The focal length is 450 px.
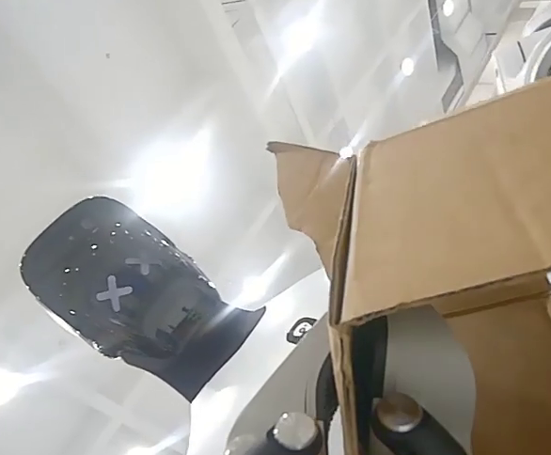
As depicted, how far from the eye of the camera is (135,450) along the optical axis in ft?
14.30

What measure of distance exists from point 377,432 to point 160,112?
13.745 feet

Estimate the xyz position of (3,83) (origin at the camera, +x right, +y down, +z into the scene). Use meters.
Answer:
(-1.885, -0.999, 3.473)

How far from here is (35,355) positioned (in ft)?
12.61

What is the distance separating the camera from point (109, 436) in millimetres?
4252

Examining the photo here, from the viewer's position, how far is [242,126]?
14.496 ft

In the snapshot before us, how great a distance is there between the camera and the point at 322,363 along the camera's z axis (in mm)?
100

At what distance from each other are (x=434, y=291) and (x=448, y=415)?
0.03 m

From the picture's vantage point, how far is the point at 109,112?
384.3 cm

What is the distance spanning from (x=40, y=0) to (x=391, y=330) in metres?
4.09

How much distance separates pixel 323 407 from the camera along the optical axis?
3.59 inches

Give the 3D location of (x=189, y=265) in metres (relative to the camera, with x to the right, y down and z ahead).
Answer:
(-0.101, 0.046, 0.563)

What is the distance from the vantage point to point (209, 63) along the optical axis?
417.2cm

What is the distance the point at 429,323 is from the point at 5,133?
4010mm

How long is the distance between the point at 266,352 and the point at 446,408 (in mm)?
345

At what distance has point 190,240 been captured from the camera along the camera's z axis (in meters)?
4.33

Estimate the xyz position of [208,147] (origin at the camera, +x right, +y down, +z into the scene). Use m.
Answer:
(-0.571, -0.711, 4.287)

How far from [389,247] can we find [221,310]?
473 millimetres
